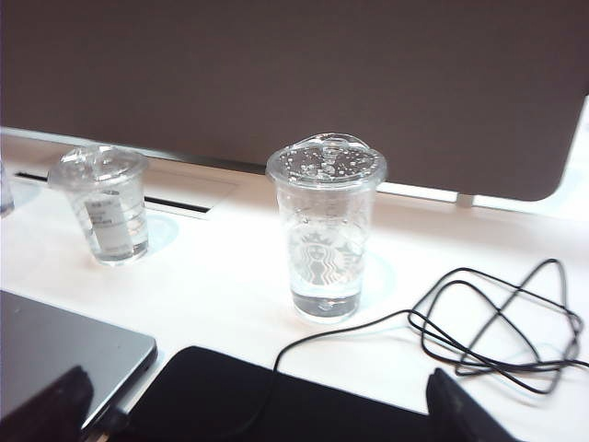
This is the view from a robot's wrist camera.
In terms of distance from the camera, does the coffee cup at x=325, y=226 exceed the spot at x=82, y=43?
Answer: nope
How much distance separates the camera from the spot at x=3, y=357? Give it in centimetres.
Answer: 32.6 cm
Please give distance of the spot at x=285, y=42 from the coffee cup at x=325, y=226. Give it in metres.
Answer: 0.313 m
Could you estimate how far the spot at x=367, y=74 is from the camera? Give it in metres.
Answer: 0.509 m
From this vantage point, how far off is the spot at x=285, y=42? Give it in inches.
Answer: 20.8 in
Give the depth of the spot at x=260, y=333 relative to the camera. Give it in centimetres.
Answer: 36.8 cm
